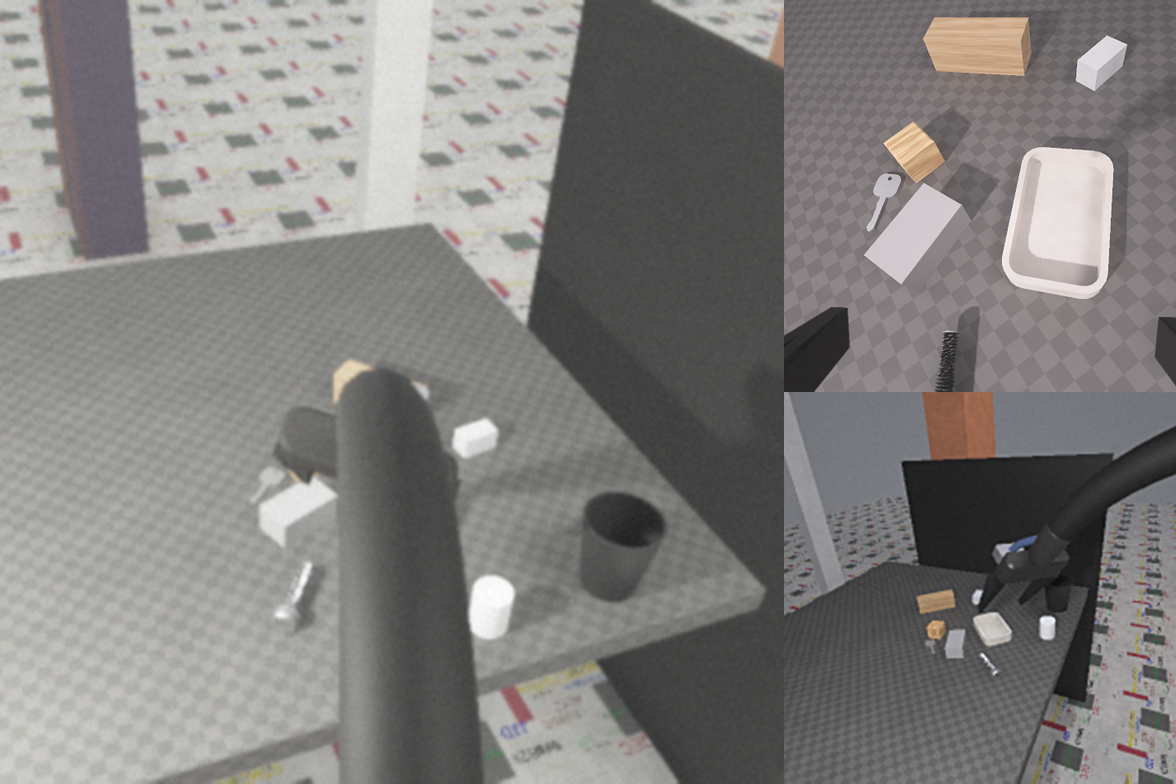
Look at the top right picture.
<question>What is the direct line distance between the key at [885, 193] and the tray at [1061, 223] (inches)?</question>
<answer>Straight line: 6.0 inches.</answer>
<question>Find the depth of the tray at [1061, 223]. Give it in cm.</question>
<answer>Estimated at 22.5 centimetres.</answer>
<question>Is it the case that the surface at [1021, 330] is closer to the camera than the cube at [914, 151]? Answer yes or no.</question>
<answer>yes</answer>
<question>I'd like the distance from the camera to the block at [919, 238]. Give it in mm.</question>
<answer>Roughly 214 millimetres.</answer>
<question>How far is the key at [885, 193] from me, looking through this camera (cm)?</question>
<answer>It's 27.2 centimetres away.</answer>
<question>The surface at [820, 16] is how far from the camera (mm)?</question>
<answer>About 446 millimetres from the camera.</answer>
